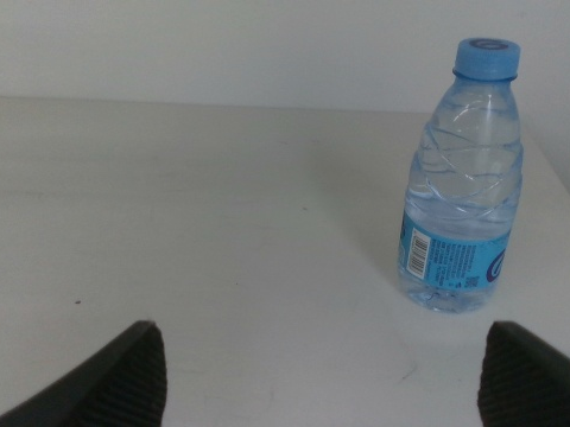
**So which is further, the spot at pixel x=476, y=166 or the spot at pixel x=527, y=160?**
spot at pixel x=527, y=160

**Range to the spot at pixel x=146, y=314 in cm? Number only.**
34.4

**Please tell me the depth of the spot at pixel x=422, y=152 as seen from the camera. Use cm. Number only.**
31.0

